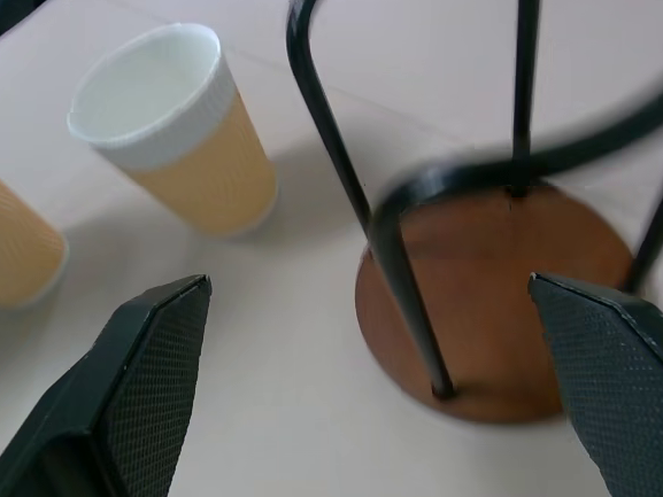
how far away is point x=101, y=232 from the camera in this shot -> The image puts point x=101, y=232 at a depth of 282 mm.
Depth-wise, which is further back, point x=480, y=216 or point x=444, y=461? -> Out of point x=480, y=216 and point x=444, y=461, the one further from the camera is point x=480, y=216.
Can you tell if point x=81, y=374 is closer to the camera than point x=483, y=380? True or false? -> true
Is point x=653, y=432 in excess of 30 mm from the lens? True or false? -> true
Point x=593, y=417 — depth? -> Point x=593, y=417 sits 81 mm from the camera.
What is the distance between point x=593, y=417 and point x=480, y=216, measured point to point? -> A string stretched from point x=593, y=417 to point x=480, y=216 would measure 129 mm.
